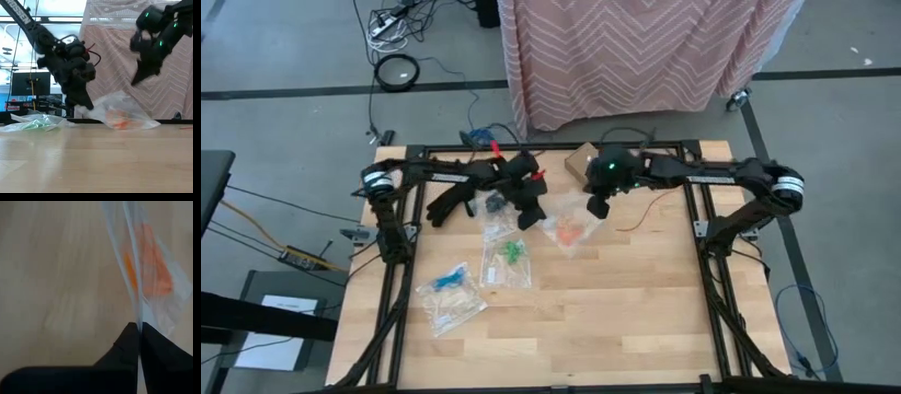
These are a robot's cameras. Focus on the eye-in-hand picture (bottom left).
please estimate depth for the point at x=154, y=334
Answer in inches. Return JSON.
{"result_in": 3.2}

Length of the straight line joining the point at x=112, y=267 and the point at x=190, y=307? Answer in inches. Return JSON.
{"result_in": 4.2}

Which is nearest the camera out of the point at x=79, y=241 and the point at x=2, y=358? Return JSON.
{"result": "point at x=2, y=358"}

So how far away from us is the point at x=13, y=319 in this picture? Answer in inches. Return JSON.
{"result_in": 5.5}

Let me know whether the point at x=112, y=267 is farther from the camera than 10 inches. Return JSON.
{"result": false}

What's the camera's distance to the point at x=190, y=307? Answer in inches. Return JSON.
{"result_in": 7.5}

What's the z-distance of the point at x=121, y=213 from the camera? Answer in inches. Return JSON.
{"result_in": 7.8}

